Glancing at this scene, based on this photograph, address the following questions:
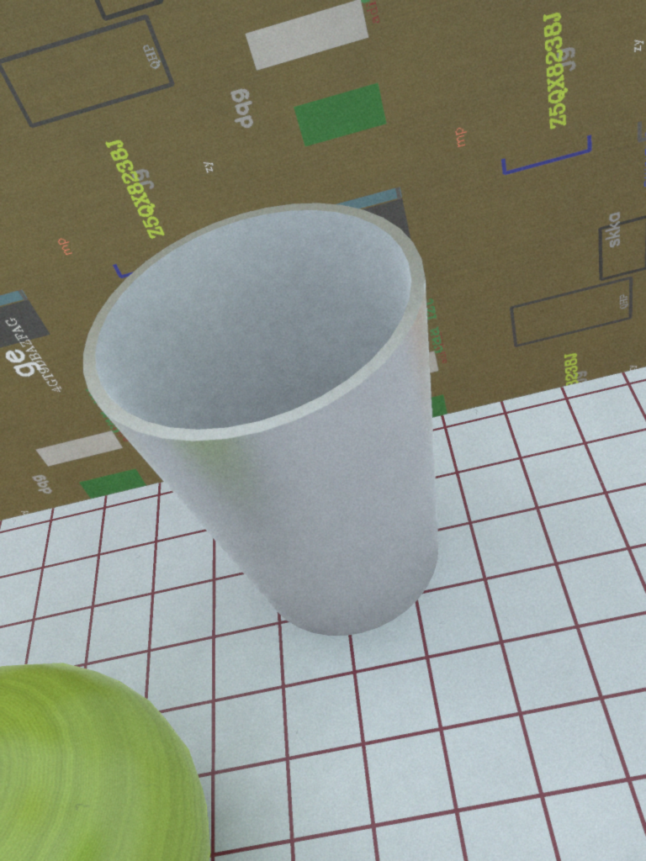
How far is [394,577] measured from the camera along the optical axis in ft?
0.747

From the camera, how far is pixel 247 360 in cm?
24.3

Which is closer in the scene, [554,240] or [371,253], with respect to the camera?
[371,253]

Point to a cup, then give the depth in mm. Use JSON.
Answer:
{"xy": [269, 351], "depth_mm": 244}

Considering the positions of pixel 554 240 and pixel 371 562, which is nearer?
pixel 371 562

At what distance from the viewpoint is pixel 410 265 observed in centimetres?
18.9

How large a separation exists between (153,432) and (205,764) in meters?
0.106

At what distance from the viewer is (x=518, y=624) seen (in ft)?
0.767

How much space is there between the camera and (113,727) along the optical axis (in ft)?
0.573

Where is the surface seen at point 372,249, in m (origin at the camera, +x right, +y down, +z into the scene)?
(0.012, -0.045, 0.209)

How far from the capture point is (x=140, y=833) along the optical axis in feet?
0.539

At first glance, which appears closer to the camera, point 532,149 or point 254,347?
point 254,347

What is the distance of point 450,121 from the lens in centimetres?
57.4

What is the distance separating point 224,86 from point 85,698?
0.458 meters

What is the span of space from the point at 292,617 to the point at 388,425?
0.279ft

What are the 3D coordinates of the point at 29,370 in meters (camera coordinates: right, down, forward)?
(-0.240, -0.049, 0.696)

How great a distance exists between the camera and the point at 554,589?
23.8 cm
